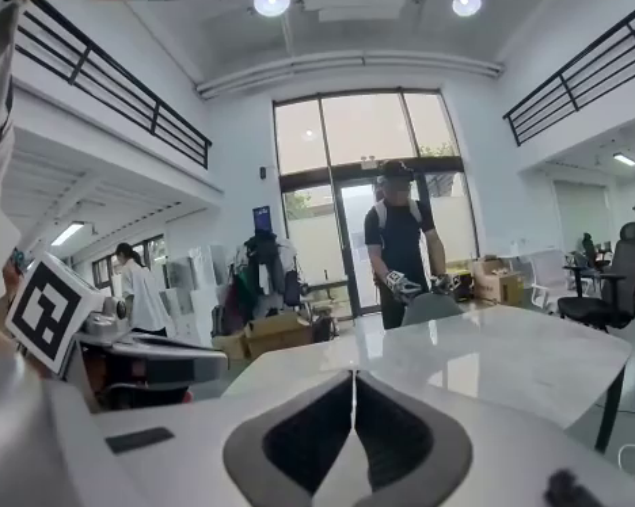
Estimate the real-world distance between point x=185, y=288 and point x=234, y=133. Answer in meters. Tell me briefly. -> The actual distance between point x=185, y=288 and point x=234, y=133 is close to 2.95 metres.
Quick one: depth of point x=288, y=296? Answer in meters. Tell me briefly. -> From the lens, point x=288, y=296 is about 3.05 metres away.
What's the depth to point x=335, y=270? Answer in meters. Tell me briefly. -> The camera sees point x=335, y=270 at a depth of 3.55 metres.
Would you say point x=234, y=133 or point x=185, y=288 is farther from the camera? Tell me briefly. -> Ranking point x=234, y=133 and point x=185, y=288 by depth, the farther comes out as point x=234, y=133.
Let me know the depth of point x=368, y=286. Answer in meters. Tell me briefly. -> The depth of point x=368, y=286 is 3.49 metres.
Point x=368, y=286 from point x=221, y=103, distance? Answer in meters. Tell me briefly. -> The 3D distance between point x=368, y=286 and point x=221, y=103 comes to 4.79 metres.
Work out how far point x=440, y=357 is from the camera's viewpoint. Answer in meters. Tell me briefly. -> The estimated depth of point x=440, y=357 from the camera is 0.50 metres.
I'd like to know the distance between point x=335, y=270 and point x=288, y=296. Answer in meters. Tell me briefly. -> The real-world distance between point x=335, y=270 and point x=288, y=296 is approximately 0.97 metres.
